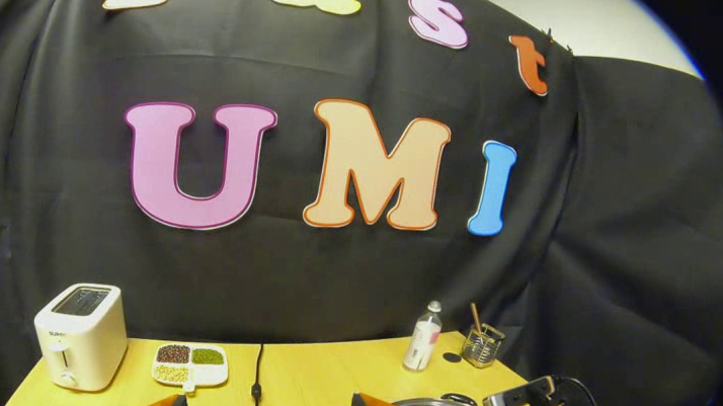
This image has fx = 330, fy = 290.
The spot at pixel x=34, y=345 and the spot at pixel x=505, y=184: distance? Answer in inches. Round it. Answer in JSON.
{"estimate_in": 54}
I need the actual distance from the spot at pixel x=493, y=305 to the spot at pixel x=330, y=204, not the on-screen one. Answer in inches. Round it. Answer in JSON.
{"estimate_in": 25}
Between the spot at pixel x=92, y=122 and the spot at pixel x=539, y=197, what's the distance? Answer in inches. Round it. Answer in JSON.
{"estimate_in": 47}
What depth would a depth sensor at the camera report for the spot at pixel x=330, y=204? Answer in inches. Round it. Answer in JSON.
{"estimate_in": 26}
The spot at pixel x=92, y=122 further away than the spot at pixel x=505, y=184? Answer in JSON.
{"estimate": false}
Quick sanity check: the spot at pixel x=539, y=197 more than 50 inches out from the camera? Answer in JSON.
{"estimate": false}
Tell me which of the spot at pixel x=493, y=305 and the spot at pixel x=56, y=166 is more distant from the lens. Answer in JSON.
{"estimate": "spot at pixel x=493, y=305"}
